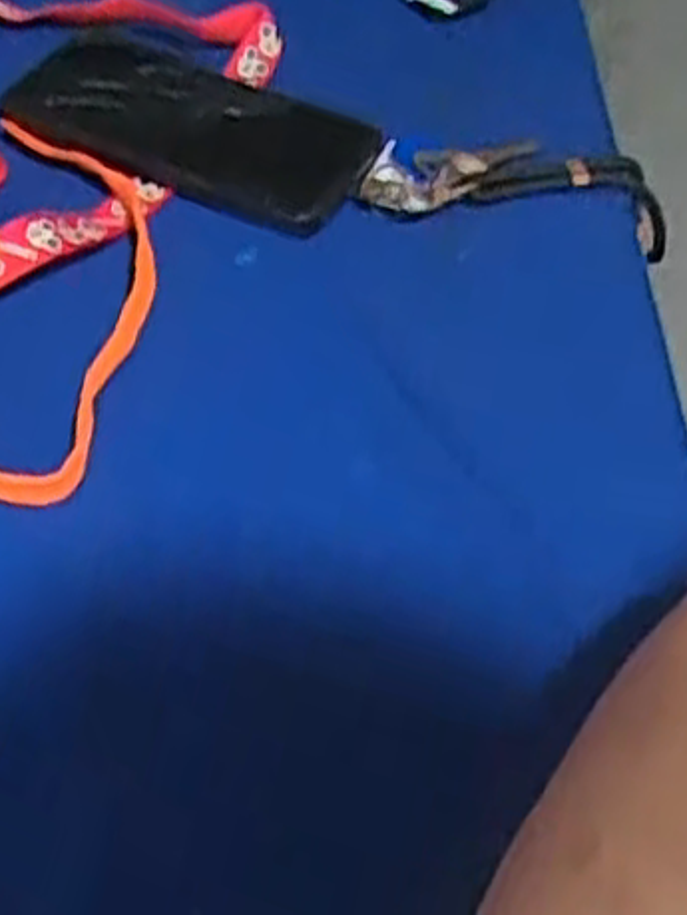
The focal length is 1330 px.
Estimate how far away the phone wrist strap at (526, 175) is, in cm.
59.1
